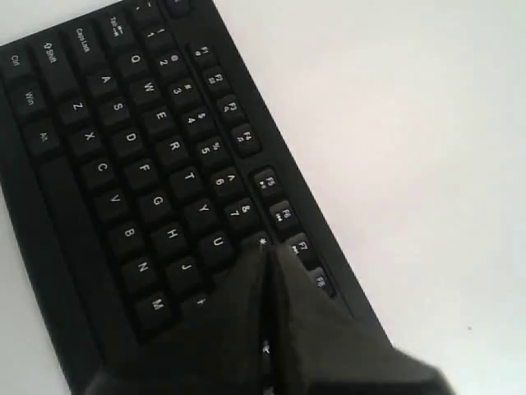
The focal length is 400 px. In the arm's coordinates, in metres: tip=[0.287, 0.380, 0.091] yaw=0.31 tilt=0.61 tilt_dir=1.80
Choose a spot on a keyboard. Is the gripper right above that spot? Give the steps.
Keyboard: at (146, 162)
Going straight down, the gripper lands at: (250, 290)
Error right in the picture ≈ -0.056 m
Error up in the picture ≈ 0.063 m
Picture right, in the arm's axes = (cos(yaw), sin(yaw)) = (cos(0.31), sin(0.31)) = (0.952, 0.305)
Picture up, in the arm's axes = (-sin(yaw), cos(yaw)) = (-0.305, 0.952)
Move = error right · picture right + error up · picture up = -0.056 · (0.952, 0.305) + 0.063 · (-0.305, 0.952) = (-0.073, 0.043) m
Target = tip + move = (0.287, 0.380) + (-0.073, 0.043) = (0.214, 0.423) m
Length of the move = √((-0.073)² + 0.043²) = 0.085 m
Lined up (within 0.02 m)? 0.085 ≥ 0.02, so no
